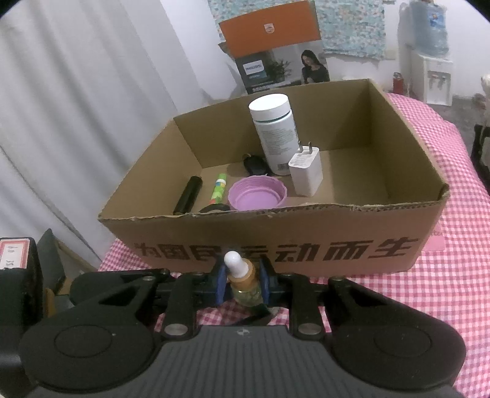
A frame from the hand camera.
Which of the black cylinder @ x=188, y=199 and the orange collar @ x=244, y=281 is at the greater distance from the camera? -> black cylinder
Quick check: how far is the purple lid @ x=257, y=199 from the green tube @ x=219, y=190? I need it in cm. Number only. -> 6.1
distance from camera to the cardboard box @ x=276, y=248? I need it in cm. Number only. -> 16.3
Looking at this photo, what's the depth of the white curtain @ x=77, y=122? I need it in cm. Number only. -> 81.9
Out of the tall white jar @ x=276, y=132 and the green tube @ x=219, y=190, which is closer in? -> tall white jar
